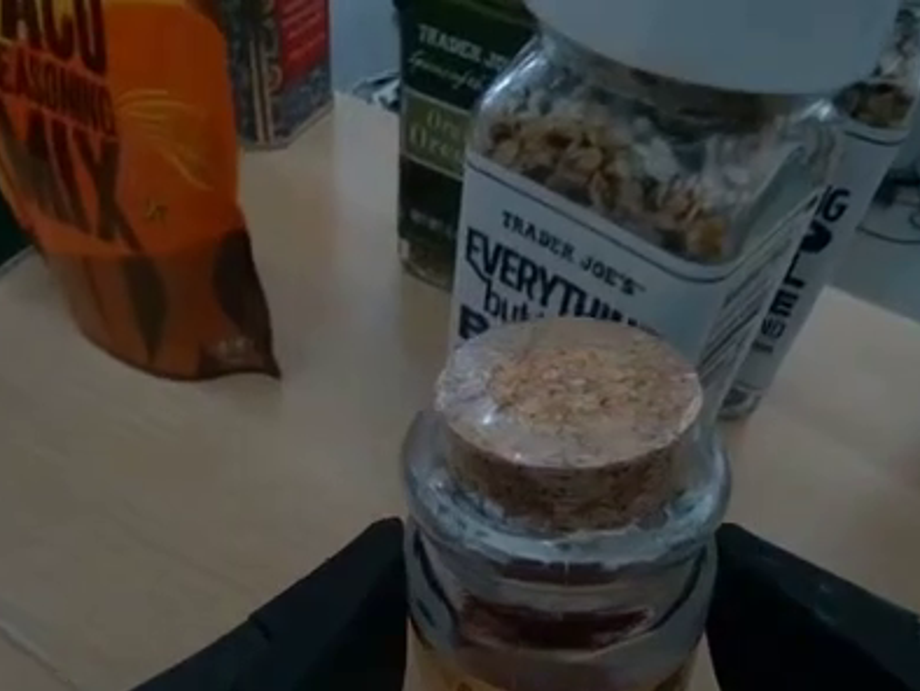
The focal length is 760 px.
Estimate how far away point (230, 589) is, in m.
0.138
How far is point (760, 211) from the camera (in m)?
0.094
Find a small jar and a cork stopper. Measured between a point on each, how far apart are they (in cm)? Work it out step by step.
Small jar: at (563, 451), depth ≈ 7.4 cm
Cork stopper: at (568, 395), depth ≈ 8.1 cm
Offset in the image plane ≈ 0.6 cm
Depth offset = 8.1 - 7.4 = 0.7 cm
Total distance = √(offset in the image plane² + depth offset²) = √(0.6² + 0.7²) = 0.9 cm
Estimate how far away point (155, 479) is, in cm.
15.2
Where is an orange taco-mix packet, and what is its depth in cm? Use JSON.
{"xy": [92, 78], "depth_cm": 12.0}
